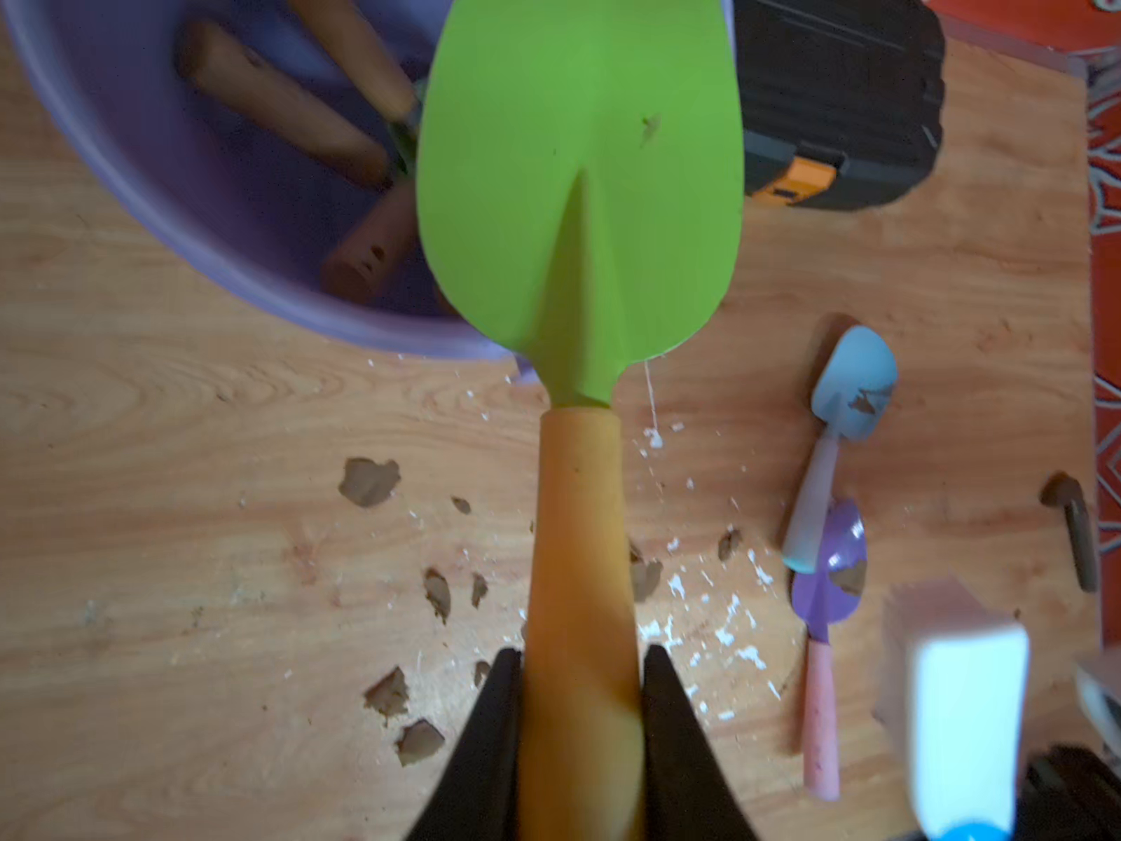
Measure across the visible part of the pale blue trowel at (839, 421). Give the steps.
Real size ~ 19.5 cm
Edges: (782, 551), (878, 335)
Size in pixels = sqrt((878 - 782)**2 + (551 - 335)**2) = 236 px
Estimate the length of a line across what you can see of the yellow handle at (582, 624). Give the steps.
Real size ~ 1.7 cm
Edges: (527, 624), (635, 624)
Size in pixels = 635 - 527 = 108 px
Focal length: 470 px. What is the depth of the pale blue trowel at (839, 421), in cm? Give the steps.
Distance from the camera = focal length * real size / size in pixels = 470 * 19.5 / 236 = 38.8 cm
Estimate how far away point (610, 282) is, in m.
0.103
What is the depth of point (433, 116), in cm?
9.8
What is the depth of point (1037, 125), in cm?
50.2
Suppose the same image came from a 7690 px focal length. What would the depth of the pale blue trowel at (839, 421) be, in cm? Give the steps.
Distance from the camera = focal length * real size / size in pixels = 7690 * 19.5 / 236 = 635.4 cm
